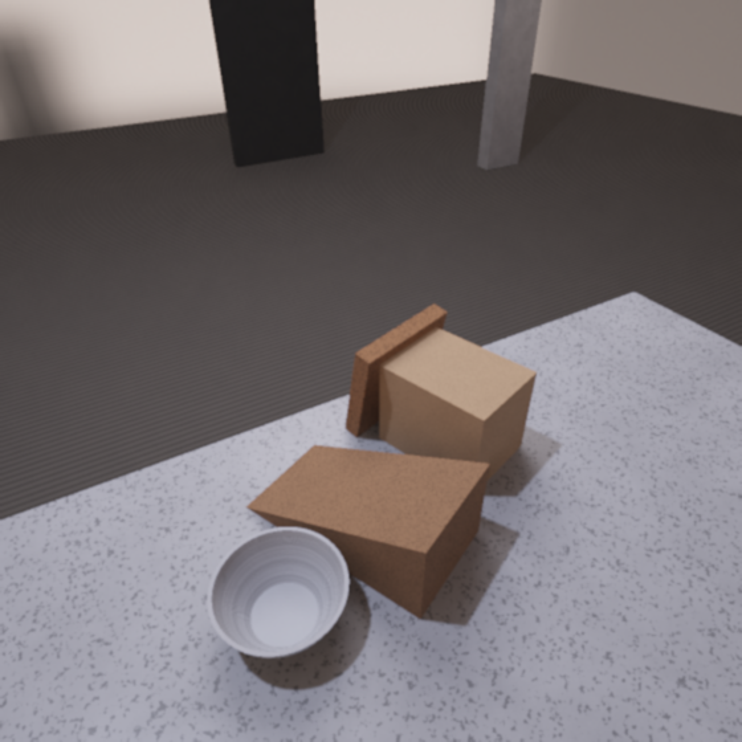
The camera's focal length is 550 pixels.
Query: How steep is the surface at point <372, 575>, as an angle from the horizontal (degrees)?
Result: 90°.
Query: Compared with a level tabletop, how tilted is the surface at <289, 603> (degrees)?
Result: 0°.
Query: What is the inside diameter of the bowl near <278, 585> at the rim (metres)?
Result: 0.079 metres.
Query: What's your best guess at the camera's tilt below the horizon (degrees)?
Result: 37°.
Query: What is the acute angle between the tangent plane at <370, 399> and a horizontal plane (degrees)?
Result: 80°.
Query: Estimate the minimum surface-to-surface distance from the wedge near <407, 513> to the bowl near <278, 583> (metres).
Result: 0.005 metres.
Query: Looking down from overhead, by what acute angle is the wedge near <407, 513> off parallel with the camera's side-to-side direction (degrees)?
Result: 35°.
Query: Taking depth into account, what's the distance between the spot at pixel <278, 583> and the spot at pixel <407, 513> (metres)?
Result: 0.101 metres.
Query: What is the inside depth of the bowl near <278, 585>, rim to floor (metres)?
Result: 0.032 metres.
